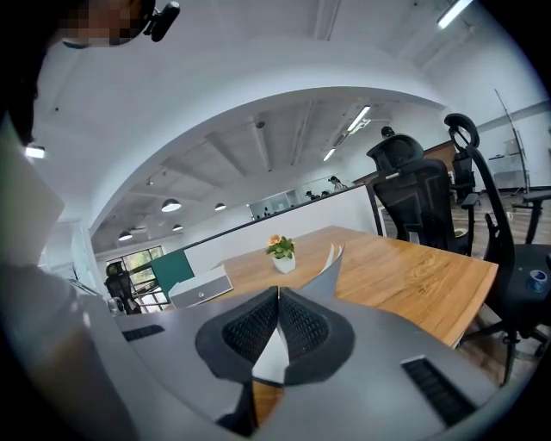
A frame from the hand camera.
Q: distance between the point at column 269, row 138 and the point at column 253, row 151 in m? A rough figure will do. Just the number. 0.8
Measured from the camera, is the point at column 269, row 138 farther than the point at column 335, row 140? no
Would you say the point at column 329, row 152 sits under 9.3 meters away from the camera? yes
What depth would a depth sensor at the camera report for the point at column 377, row 230 in m? A rough figure will do. Just the number. 1.1
